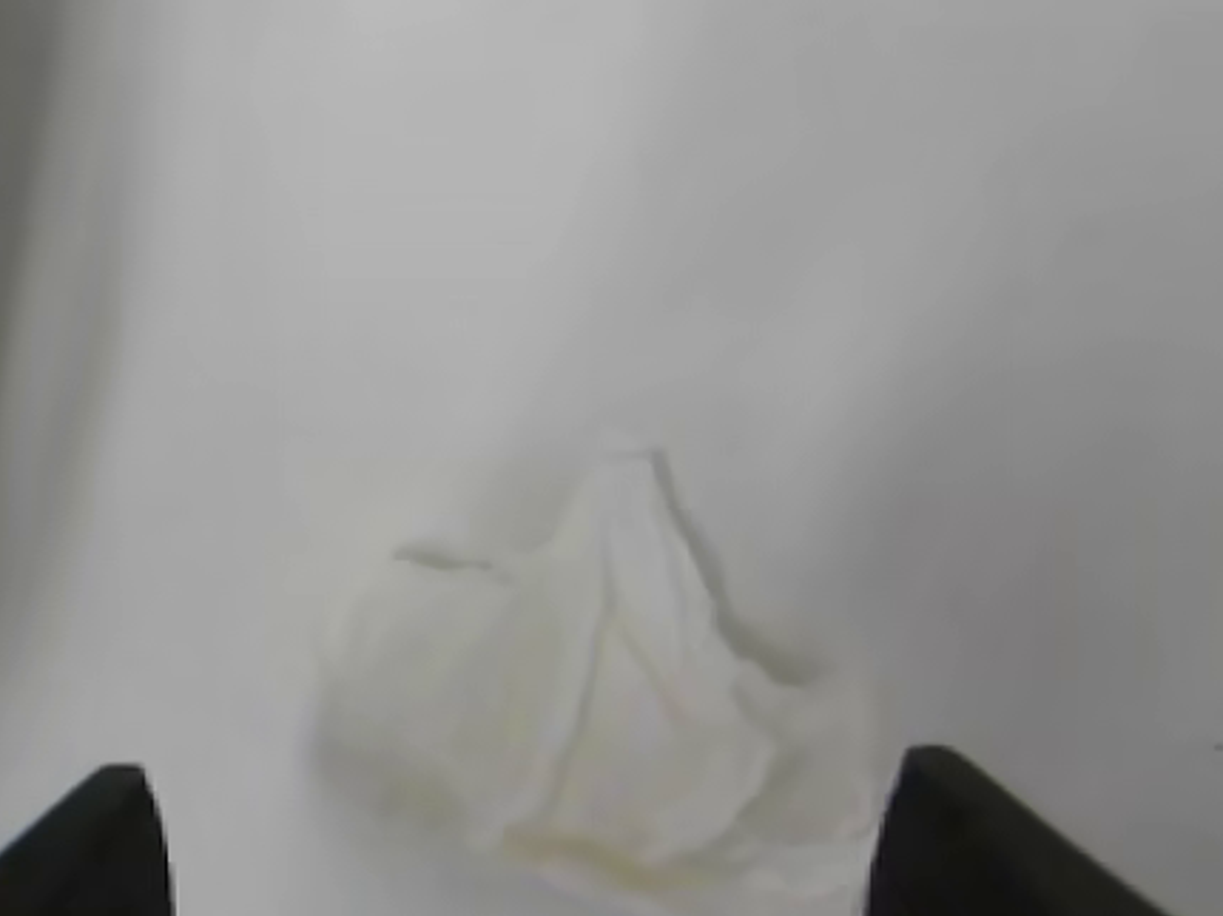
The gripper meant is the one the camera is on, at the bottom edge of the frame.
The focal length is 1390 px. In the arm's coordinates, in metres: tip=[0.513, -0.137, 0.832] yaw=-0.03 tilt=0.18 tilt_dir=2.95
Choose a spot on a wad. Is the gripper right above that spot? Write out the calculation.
Wad: pixel (607, 706)
Where the gripper would land: (584, 650)
Error right in the image ≈ 0.003 m
Error up in the image ≈ -0.007 m
Image right, in the arm's axes = (cos(yaw), sin(yaw)) = (cos(-0.03), sin(-0.03)) = (1.000, -0.030)
Image up, in the arm's axes = (-sin(yaw), cos(yaw)) = (0.030, 1.000)
Move = error right · image right + error up · image up = 0.003 · (1.000, -0.030) + (-0.007) · (0.030, 1.000) = (0.003, -0.007) m
Target = tip + move = (0.513, -0.137) + (0.003, -0.007) = (0.516, -0.144) m
Length of the move = √(0.003² + (-0.007)²) = 0.008 m
Lined up (within 0.02 m)? 0.008 < 0.02, so yes
